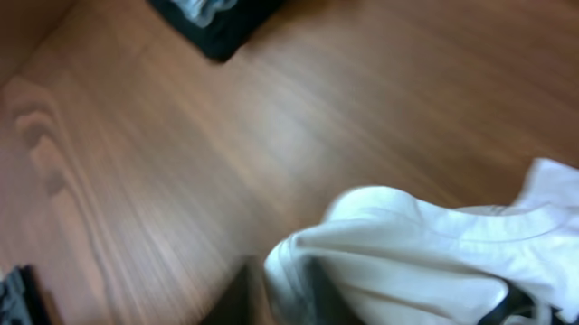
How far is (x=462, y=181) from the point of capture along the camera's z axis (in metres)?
0.29

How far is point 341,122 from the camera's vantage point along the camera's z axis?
35.1 cm

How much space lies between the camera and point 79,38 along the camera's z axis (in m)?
0.57

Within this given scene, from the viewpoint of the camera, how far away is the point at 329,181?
338 millimetres

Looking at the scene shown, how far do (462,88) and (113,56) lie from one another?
21.78 inches

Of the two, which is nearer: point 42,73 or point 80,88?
point 80,88

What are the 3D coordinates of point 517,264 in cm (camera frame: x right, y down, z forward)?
(19.2, 8.6, 24.2)

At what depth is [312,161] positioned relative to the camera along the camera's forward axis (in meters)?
0.35

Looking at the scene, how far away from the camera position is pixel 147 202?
1.363 feet

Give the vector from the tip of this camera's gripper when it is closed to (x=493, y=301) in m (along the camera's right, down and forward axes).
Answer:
(0.171, 0.081, 0.146)

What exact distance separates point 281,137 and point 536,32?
0.29m

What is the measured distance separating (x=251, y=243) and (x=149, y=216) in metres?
0.16

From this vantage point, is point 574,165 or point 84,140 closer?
point 574,165

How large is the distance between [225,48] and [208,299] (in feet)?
1.10

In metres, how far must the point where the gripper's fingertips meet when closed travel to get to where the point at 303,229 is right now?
0.24

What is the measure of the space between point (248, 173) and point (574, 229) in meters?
0.32

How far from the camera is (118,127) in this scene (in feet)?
1.55

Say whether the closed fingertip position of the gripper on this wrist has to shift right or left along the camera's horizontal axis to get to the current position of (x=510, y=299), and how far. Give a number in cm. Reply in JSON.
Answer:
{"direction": "right", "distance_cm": 18.6}

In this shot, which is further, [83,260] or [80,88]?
[80,88]

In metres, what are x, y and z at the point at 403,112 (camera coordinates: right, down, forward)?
(0.131, -0.055, 0.330)

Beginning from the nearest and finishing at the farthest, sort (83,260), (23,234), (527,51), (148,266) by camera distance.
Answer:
1. (527,51)
2. (148,266)
3. (83,260)
4. (23,234)

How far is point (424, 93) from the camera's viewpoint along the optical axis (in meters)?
0.33

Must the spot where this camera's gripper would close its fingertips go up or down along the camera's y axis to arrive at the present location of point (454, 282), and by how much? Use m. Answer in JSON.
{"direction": "down", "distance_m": 0.068}

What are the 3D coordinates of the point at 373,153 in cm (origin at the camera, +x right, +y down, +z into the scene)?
(9.7, -1.0, 32.9)

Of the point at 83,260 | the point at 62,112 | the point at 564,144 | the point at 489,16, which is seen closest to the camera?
the point at 564,144

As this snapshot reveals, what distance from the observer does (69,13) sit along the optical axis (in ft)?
1.98

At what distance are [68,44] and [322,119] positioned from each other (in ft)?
1.82
